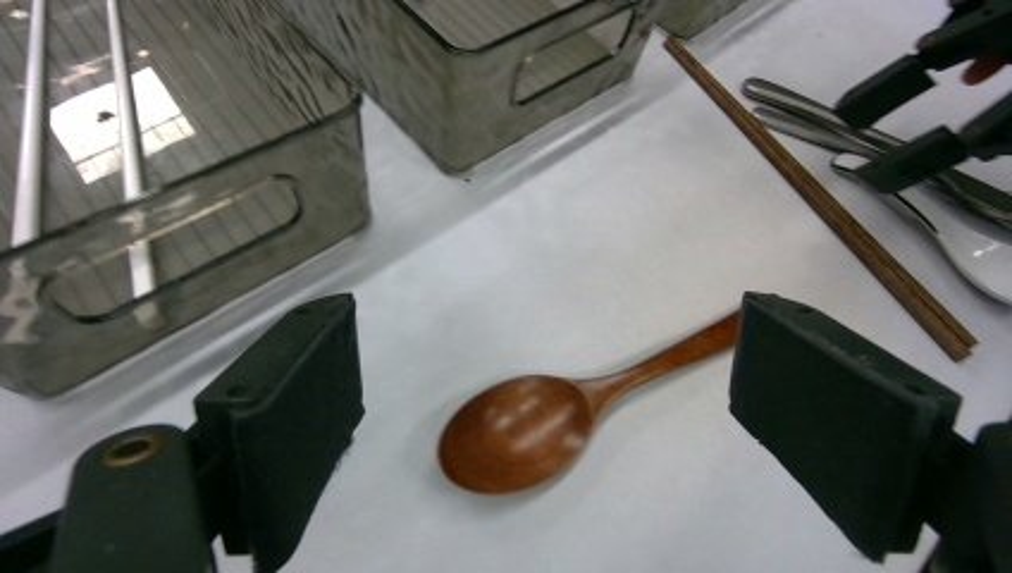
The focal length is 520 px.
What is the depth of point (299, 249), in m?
0.225
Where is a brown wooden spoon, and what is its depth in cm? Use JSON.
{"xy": [519, 430], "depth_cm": 19.9}
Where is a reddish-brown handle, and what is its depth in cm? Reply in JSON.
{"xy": [712, 340], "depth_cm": 23.9}
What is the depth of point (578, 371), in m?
0.230
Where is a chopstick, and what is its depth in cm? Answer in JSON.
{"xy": [951, 335], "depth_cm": 26.0}
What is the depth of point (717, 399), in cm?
23.2
